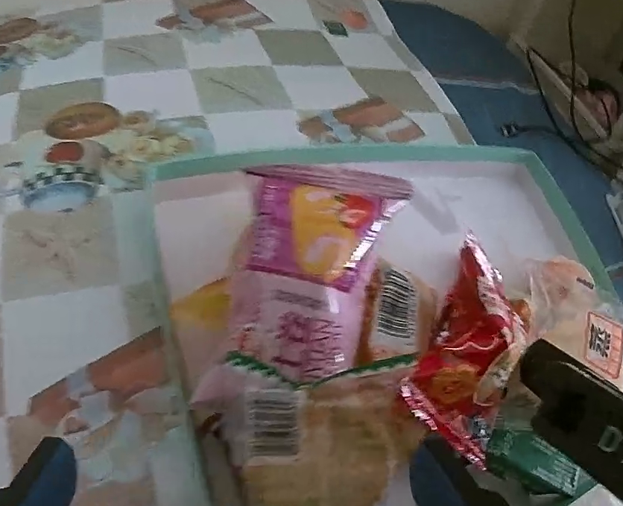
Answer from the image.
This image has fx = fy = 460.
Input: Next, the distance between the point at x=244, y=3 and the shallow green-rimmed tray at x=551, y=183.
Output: 31.7 centimetres.
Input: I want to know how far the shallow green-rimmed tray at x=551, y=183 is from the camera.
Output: 32.3 centimetres.
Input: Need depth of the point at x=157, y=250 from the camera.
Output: 21.2 centimetres.
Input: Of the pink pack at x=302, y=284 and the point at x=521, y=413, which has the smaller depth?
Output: The pink pack at x=302, y=284.
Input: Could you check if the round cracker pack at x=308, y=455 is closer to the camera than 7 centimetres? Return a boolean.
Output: False
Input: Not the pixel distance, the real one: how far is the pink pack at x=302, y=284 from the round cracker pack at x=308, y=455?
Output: 5.7 centimetres.
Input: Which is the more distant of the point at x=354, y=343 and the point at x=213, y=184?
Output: The point at x=213, y=184.
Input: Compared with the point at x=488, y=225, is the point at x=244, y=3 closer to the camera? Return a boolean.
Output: False
